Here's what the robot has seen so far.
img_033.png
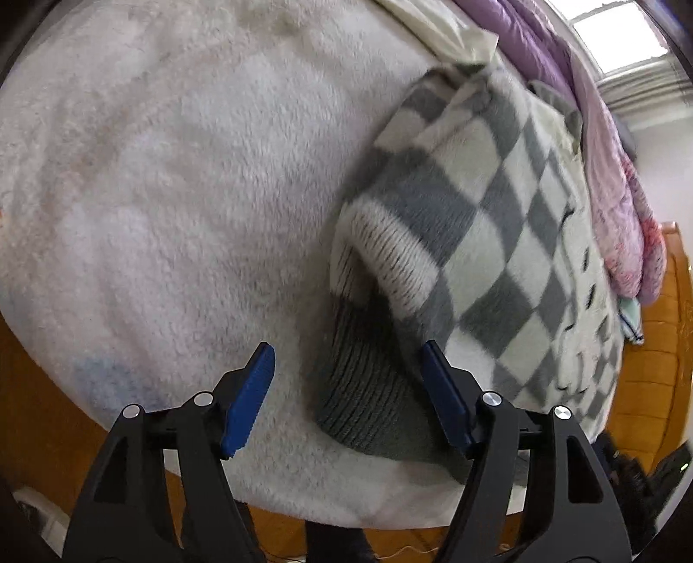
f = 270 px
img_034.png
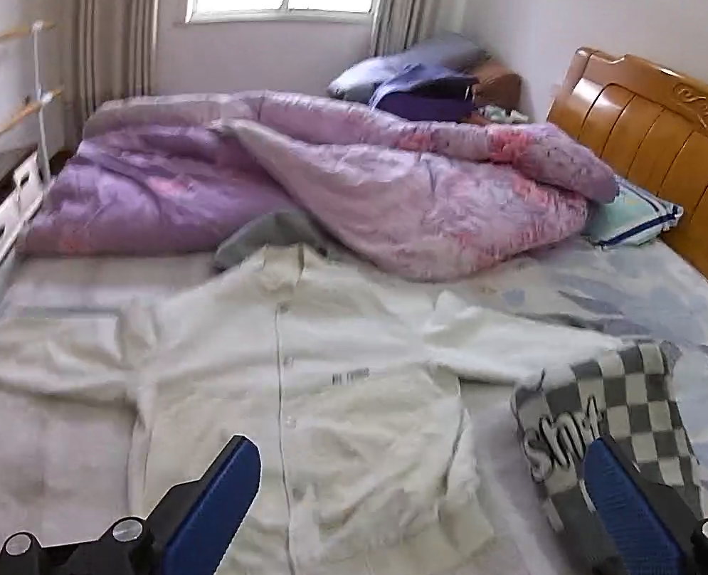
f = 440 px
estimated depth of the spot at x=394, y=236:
36 inches
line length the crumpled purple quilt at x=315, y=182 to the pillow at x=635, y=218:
38 inches
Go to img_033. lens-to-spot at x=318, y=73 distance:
6 inches
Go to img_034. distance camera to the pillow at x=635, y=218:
44 inches
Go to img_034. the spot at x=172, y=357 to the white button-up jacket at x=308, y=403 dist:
9 inches
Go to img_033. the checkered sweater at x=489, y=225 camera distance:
5 inches
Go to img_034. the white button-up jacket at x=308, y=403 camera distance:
23 inches
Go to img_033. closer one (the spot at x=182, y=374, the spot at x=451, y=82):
the spot at x=182, y=374
